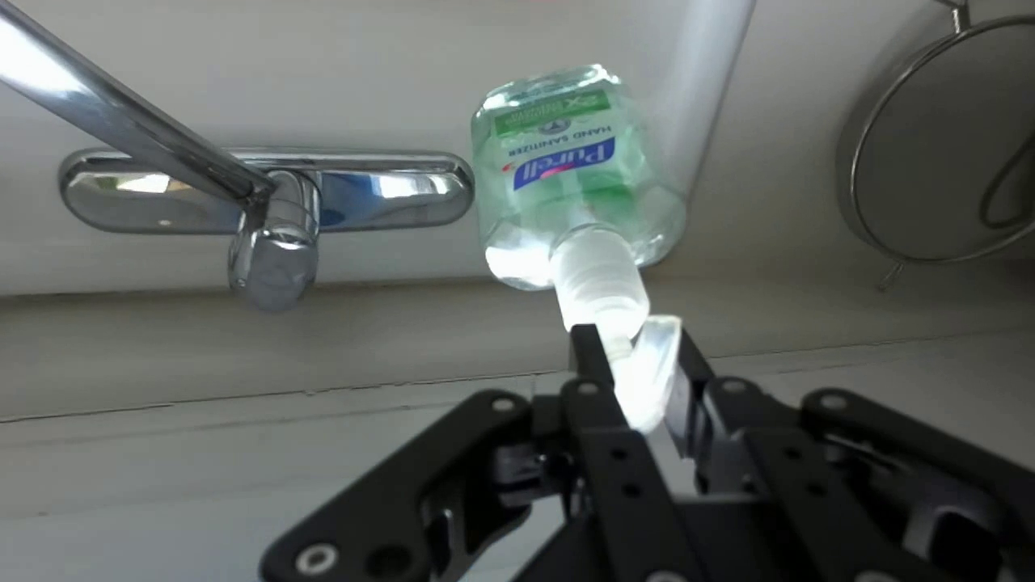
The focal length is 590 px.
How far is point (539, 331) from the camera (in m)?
0.459
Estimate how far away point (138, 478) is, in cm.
34.5
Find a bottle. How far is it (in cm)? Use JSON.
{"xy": [580, 204], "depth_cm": 19.7}
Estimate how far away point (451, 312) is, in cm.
45.8
